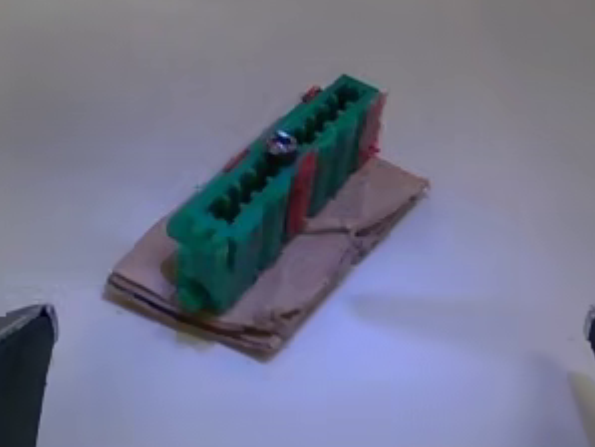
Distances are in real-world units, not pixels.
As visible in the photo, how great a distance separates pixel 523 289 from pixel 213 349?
0.048m

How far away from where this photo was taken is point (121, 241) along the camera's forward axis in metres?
0.122

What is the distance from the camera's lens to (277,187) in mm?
113

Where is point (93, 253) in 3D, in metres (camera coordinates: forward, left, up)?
(0.119, 0.031, -0.005)

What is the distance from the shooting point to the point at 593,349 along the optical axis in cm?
10.4

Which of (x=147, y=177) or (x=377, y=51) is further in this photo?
(x=377, y=51)

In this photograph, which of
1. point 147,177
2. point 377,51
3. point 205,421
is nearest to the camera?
point 205,421

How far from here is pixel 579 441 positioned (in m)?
0.100

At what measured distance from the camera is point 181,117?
0.146 m

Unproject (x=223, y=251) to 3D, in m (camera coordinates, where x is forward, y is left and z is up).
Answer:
(0.104, 0.010, -0.004)

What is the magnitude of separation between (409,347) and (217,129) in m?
0.057

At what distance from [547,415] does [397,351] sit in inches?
0.84

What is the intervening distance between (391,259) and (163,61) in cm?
6.7

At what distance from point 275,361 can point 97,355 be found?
0.024m

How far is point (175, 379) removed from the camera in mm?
103

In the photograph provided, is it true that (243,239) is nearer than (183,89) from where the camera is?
Yes

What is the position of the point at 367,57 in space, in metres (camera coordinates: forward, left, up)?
(0.166, -0.014, 0.034)

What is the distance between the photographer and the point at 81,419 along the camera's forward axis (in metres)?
0.097

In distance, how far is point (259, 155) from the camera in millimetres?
116

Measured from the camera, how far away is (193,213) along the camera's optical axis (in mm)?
107

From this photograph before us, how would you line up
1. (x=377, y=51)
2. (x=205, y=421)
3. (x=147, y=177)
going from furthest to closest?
(x=377, y=51) → (x=147, y=177) → (x=205, y=421)
